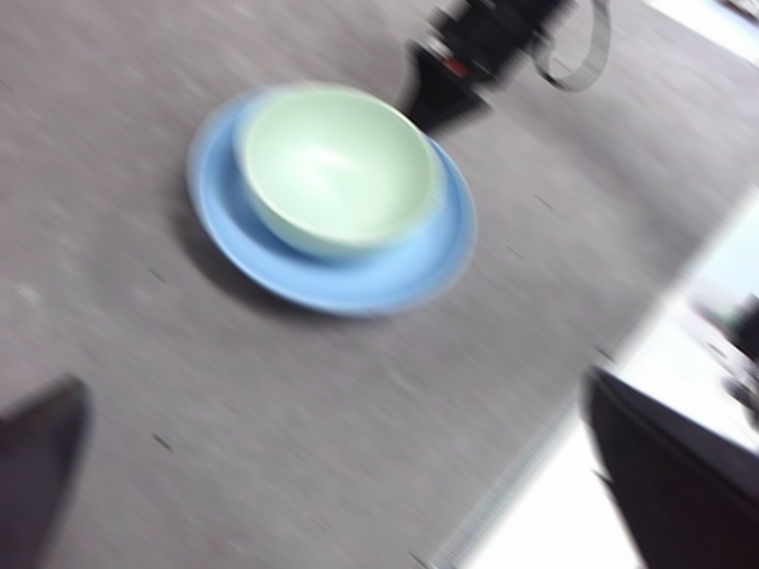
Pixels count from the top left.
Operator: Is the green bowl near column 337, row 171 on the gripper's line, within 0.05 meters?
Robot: No.
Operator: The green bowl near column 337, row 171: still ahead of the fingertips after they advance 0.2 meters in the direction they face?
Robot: Yes.
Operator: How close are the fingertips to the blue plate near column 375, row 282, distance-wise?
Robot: 0.361 meters.
